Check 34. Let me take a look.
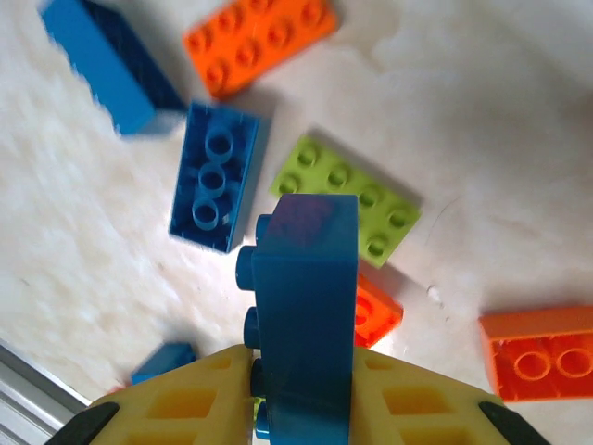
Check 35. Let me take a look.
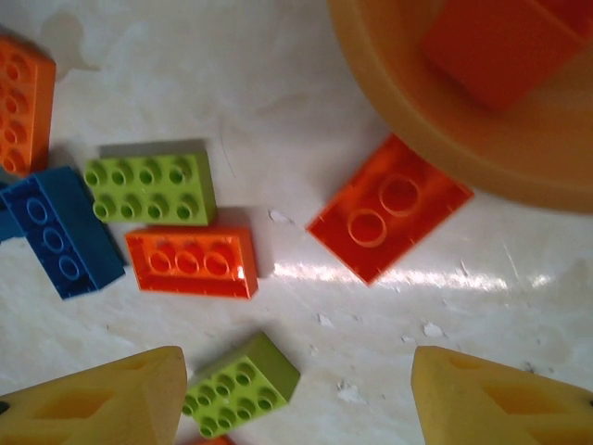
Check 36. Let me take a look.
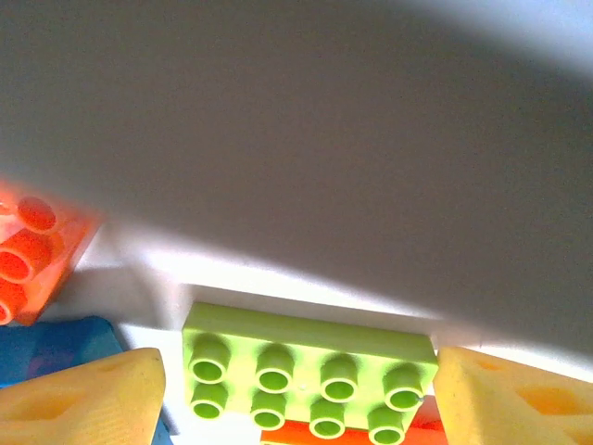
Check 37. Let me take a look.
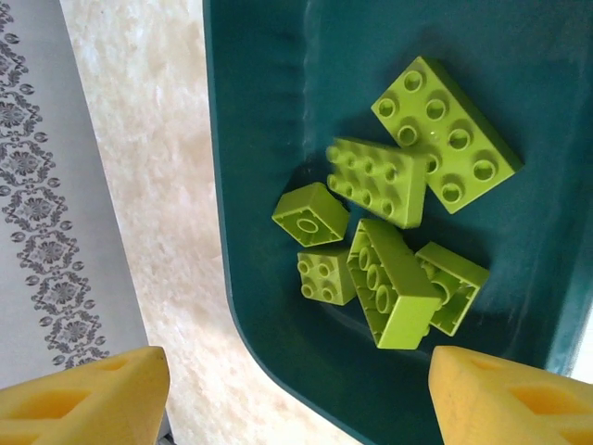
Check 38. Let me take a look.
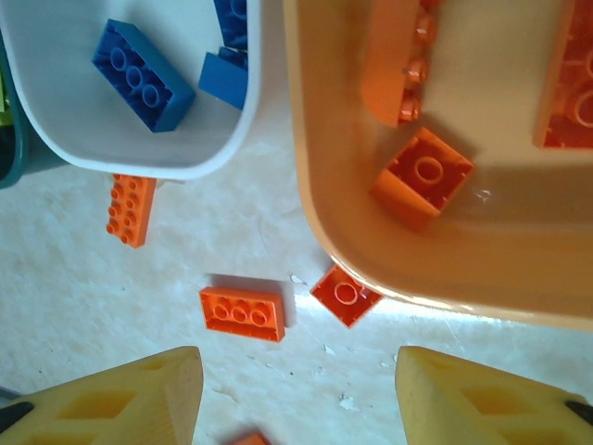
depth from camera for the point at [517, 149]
approx. 16.5 centimeters
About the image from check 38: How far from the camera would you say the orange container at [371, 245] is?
approx. 16.5 centimeters
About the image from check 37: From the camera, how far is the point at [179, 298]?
approx. 41.7 centimeters
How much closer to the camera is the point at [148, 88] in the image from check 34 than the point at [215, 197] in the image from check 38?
9.7 centimeters
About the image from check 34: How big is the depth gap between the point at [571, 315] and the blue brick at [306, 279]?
approx. 8.9 centimeters
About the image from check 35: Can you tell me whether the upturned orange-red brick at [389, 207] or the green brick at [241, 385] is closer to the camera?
the upturned orange-red brick
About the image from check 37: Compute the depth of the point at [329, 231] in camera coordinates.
approx. 21.8 centimeters
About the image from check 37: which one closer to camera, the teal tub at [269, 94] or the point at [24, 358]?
the teal tub at [269, 94]
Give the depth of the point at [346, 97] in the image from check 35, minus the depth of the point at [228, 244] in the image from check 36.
4.7 centimeters
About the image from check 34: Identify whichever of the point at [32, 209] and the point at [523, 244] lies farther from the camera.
the point at [32, 209]
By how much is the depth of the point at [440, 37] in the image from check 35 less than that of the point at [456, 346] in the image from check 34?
7.9 centimeters
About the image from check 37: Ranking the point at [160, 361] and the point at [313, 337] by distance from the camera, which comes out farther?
the point at [313, 337]
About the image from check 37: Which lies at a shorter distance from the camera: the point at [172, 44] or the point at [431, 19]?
the point at [431, 19]
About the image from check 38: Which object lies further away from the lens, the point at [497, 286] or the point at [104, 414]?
the point at [497, 286]
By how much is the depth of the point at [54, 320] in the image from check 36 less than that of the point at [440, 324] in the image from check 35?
5.0 centimeters
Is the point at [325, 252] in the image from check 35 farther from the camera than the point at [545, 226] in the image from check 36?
yes
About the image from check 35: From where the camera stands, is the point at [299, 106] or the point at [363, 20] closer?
the point at [363, 20]
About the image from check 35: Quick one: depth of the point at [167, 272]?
approx. 17.7 centimeters
